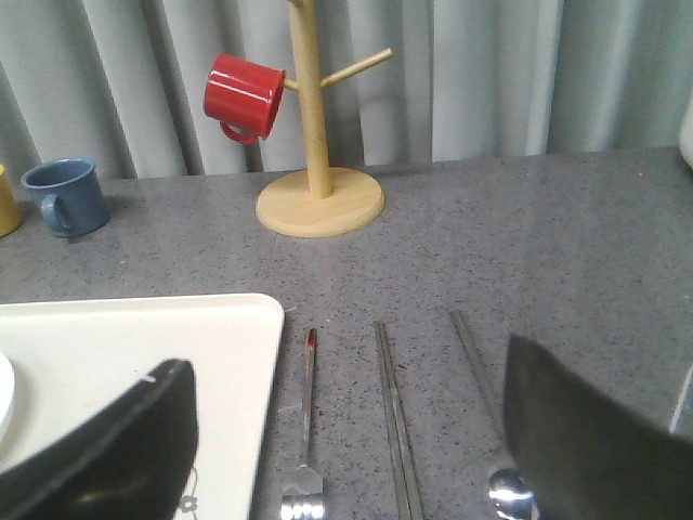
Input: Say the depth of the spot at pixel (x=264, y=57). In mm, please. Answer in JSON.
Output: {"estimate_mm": 639}
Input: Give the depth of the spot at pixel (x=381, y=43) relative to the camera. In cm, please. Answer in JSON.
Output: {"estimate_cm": 61.3}
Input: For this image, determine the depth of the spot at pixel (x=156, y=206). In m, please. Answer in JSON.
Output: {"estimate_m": 0.641}
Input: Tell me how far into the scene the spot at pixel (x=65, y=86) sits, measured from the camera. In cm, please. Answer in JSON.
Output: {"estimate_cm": 66.7}
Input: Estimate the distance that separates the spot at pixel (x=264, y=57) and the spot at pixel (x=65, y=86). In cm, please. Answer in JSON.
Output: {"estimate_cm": 25.4}
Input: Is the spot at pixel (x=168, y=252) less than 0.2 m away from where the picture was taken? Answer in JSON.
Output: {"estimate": false}
